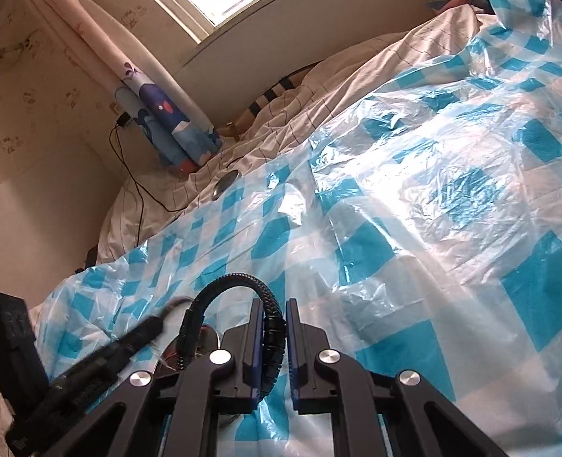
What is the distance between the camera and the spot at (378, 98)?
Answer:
39.4 cm
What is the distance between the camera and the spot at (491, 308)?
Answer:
10.8 cm
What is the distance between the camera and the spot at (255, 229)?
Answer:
39.4 cm
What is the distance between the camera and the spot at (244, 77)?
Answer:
87.8 cm
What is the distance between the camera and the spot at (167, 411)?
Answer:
5.7 cm
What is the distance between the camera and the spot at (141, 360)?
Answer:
29.1 cm
